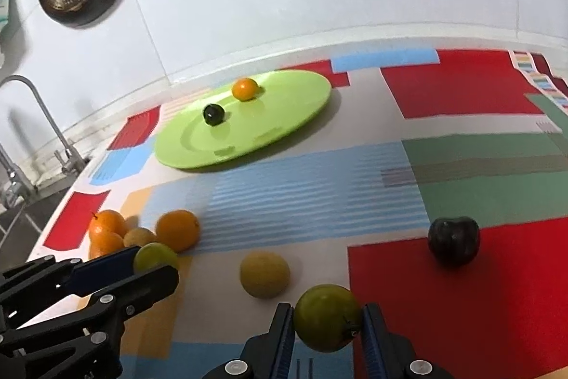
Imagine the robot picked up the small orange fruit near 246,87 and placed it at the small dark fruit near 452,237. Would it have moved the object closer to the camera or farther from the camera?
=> Closer.
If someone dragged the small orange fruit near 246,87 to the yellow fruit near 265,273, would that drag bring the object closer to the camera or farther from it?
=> Closer.
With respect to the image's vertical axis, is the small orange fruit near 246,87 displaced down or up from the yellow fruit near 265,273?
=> Up.
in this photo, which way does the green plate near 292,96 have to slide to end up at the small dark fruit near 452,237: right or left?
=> Right.
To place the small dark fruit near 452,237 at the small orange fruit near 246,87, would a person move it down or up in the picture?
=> Up.
